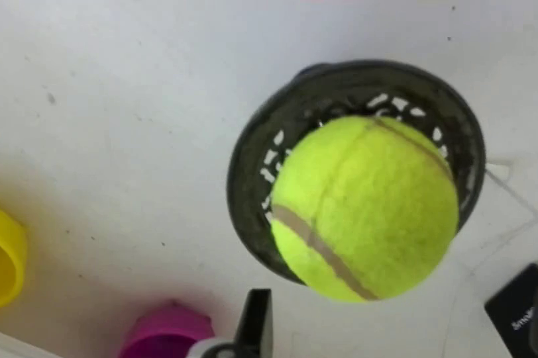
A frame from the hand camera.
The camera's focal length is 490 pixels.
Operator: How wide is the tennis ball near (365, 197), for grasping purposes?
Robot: approx. 5.7 cm
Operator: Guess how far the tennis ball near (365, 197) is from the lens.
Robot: approx. 13.7 cm
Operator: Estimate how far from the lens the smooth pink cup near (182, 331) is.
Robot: approx. 28.3 cm
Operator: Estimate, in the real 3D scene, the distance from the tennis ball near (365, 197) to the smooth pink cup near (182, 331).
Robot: approx. 18.4 cm
